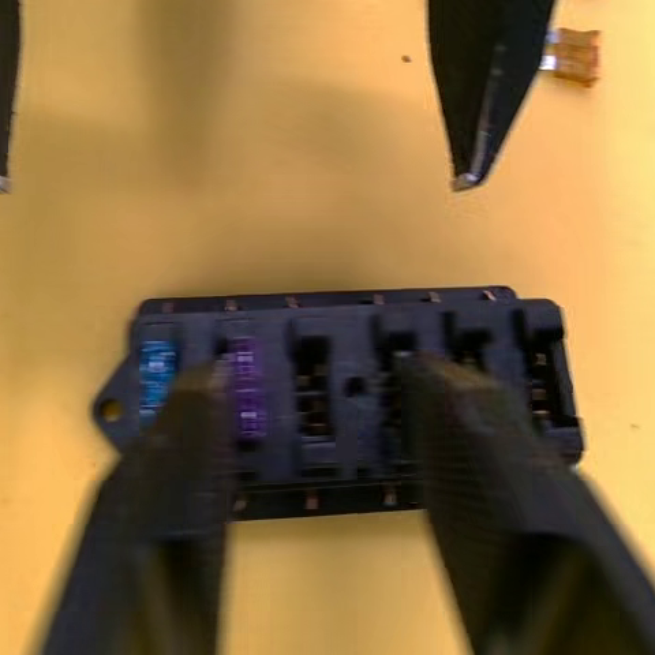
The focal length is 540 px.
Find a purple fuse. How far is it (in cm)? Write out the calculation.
Pixel: (247, 375)
Endpoints: (244, 338), (252, 441)
Span in the image = sqrt((252 - 244)^2 + (441 - 338)^2) = 103 px
Physical span ≈ 2.0 cm
Depth = focal length * physical span / span in the image = 540 * 2.0 / 103 = 10.5 cm
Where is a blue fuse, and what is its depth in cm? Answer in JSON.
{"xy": [156, 354], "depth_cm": 10.2}
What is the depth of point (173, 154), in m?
0.135
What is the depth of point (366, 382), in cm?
10.5
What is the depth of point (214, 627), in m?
0.070
